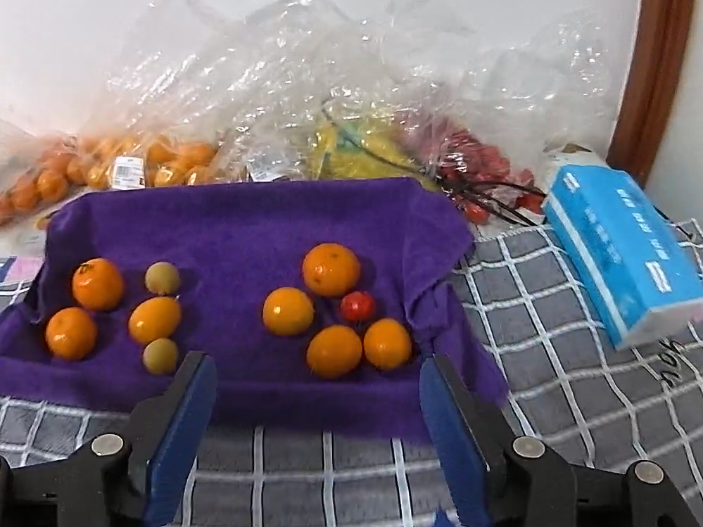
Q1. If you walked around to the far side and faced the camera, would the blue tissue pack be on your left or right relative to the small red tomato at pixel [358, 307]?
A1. left

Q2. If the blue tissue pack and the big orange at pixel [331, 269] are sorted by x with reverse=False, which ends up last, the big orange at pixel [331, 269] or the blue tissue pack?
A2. the blue tissue pack

